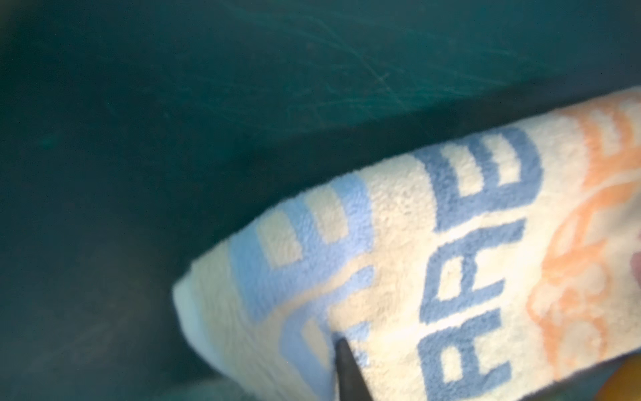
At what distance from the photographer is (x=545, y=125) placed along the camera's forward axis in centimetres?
8.6

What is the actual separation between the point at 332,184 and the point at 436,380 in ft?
0.30

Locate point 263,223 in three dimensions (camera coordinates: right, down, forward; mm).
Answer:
(-18, 5, 73)

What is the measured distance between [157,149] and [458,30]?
0.341 feet

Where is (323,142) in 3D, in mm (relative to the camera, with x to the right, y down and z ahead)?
(2, -21, 75)

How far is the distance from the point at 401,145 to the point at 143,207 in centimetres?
8.7

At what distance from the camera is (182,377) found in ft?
0.28

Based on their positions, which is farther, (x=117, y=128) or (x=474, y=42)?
(x=474, y=42)

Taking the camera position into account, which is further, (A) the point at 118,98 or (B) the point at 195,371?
(B) the point at 195,371

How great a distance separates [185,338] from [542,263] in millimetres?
146

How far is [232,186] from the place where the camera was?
2.82 inches

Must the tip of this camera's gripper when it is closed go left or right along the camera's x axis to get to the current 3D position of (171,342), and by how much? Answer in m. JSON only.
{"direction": "left", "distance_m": 0.051}

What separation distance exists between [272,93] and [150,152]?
3.8cm

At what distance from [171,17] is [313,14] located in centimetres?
3.8

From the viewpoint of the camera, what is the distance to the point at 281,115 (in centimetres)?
7.0

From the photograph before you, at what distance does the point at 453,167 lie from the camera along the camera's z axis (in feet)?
0.26

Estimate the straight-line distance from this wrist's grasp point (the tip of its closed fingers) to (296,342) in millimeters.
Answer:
23

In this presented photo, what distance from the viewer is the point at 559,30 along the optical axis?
88mm

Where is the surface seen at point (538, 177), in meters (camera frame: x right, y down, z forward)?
(0.082, -0.011, 0.083)

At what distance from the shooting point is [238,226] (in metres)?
0.07

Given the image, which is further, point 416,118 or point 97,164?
point 416,118

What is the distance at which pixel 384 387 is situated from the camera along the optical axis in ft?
0.29

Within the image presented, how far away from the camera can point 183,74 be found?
61 millimetres

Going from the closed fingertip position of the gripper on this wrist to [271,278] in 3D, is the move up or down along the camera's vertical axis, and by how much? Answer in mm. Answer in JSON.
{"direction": "up", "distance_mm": 30}

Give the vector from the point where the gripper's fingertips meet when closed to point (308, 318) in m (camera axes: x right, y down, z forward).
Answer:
(-0.002, -0.016, -0.018)
